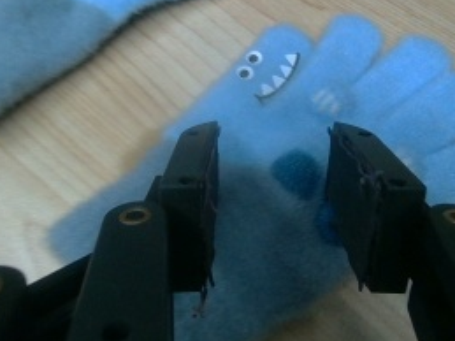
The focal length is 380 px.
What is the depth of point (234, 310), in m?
0.088
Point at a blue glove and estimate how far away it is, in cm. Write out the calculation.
Pixel: (297, 87)
Endpoints: (214, 85), (336, 284)
Apparent span = sqrt((336 - 214)**2 + (284 - 85)**2) = 233 px
Real span ~ 7.1 cm
Distance from the camera = focal length * real span / apparent span = 380 * 7.1 / 233 = 11.6 cm
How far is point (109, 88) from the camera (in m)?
0.138
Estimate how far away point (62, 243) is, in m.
0.116
